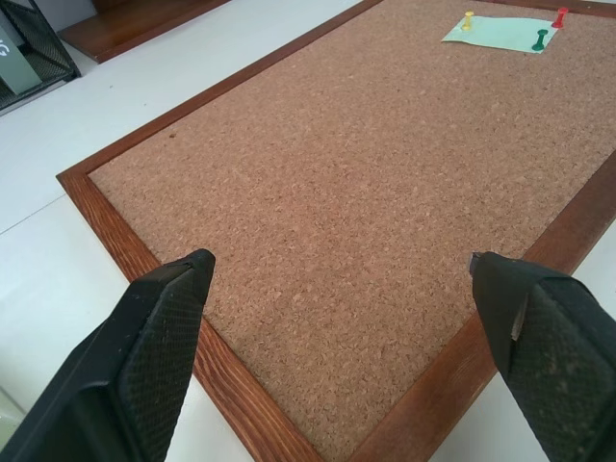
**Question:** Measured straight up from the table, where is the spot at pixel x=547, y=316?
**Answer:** 8.4 centimeters

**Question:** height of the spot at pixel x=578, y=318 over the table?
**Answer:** 8.9 centimeters

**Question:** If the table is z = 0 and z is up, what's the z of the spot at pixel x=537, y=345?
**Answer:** 7.8 centimeters

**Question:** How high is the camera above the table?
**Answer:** 15.3 centimeters

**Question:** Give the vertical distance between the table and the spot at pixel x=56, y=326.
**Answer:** 0.0 centimeters

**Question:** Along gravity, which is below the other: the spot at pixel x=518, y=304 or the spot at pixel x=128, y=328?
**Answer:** the spot at pixel x=518, y=304

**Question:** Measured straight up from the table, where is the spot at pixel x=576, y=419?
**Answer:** 7.9 centimeters

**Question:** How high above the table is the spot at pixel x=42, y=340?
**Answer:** 0.0 centimeters

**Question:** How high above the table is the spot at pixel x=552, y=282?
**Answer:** 8.5 centimeters

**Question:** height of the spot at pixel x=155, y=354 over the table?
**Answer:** 9.4 centimeters

